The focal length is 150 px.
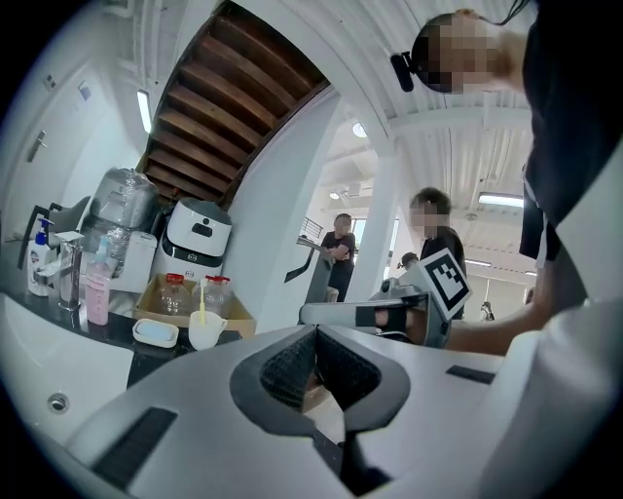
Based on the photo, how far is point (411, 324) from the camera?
122 mm

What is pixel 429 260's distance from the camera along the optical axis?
0.13 meters

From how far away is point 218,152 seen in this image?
54.16 inches

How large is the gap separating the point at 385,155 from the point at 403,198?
854mm

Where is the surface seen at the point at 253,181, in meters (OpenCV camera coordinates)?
(-0.697, -0.816, 1.584)

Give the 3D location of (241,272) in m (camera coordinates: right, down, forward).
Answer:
(-0.514, 0.160, 1.007)

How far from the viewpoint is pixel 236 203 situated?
1817mm

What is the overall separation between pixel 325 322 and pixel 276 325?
111.7 centimetres

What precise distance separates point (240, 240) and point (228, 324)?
2.621ft

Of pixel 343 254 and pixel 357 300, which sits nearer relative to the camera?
pixel 357 300

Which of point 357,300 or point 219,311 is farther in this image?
point 357,300

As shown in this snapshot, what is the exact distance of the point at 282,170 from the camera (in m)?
1.10

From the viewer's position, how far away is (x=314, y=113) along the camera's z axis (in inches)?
45.03

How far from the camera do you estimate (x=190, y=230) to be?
927mm

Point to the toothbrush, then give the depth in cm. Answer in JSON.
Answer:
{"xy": [202, 316], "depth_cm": 30.1}

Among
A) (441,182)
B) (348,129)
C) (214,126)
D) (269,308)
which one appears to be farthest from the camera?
(348,129)

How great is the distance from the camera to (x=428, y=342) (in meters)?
0.10

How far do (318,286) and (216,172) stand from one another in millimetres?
1867
